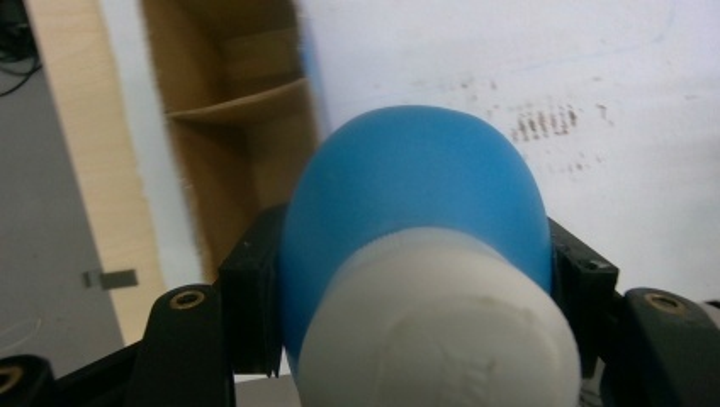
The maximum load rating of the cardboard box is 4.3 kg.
Operator: how far apart the bottle at (415,195) and the white cap at (437,334)
Use cm.
Robot: 3 centimeters.
Operator: In terms of distance from the camera, does the white cap at (437,334) exceed the spot at (48,289)? True or false?
Robot: False.
Operator: Depth check: which is nearer the camera, the bottle at (415,195) or the spot at (77,58)?
Robot: The bottle at (415,195).
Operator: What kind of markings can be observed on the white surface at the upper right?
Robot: The white surface bears a cluster of small brownish marks, including a row of short strokes.
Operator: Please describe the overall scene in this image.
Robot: A rounded blue object with a pale, whitish top is held between the black jaws of a gripper in the foreground. Behind it are a white surface with brownish marks and an open, divided cardboard box. A light wooden edge and a grey area are visible on the left.
Operator: Which one is closer to the lens, the spot at (194,314) or the spot at (75,229), in this image?
Robot: The spot at (194,314).
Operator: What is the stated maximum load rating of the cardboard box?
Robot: 4.3 kg
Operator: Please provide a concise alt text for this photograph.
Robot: A black gripper holds a rounded blue object with a whitish top above a work surface beside a cardboard box.
